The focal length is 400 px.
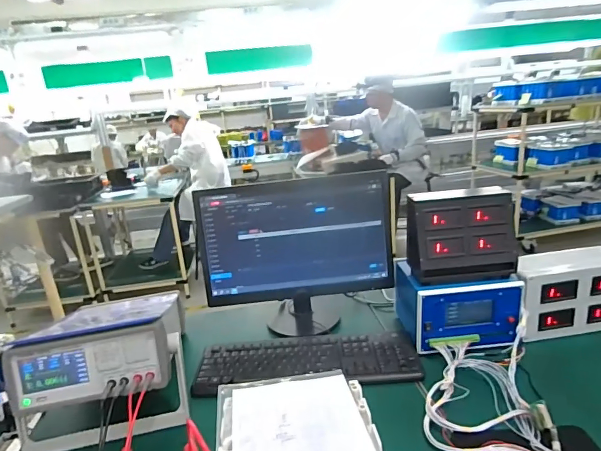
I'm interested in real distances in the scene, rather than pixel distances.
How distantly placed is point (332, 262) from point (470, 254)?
0.963 feet

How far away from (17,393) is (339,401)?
0.487 metres

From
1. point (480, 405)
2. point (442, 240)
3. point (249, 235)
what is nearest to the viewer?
point (480, 405)

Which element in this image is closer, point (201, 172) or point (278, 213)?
point (278, 213)

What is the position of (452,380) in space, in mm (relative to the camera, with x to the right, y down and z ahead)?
(269, 276, 716)

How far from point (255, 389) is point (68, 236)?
8.145ft

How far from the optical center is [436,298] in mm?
778

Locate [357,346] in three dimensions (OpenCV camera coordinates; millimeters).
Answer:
(117, 249, 825)

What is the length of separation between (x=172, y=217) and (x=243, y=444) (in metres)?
2.338

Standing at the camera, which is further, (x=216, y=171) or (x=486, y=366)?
(x=216, y=171)

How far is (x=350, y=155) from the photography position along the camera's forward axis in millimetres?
2809

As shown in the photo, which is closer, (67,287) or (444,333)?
(444,333)

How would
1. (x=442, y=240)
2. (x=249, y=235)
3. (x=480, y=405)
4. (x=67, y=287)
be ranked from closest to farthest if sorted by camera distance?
1. (x=480, y=405)
2. (x=442, y=240)
3. (x=249, y=235)
4. (x=67, y=287)

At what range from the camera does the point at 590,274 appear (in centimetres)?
79.4

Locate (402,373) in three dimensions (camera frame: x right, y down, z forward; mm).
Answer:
(188, 272, 739)

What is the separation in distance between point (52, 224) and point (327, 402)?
253.6 cm

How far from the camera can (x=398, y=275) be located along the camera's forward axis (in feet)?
3.011

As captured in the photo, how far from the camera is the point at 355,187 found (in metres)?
0.895

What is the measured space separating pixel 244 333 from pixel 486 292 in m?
0.538

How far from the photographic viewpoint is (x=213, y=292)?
3.005 ft

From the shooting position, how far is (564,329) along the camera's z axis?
83.2 cm

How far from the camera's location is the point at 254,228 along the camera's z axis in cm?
90.9

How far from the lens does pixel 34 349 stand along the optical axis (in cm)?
60.5
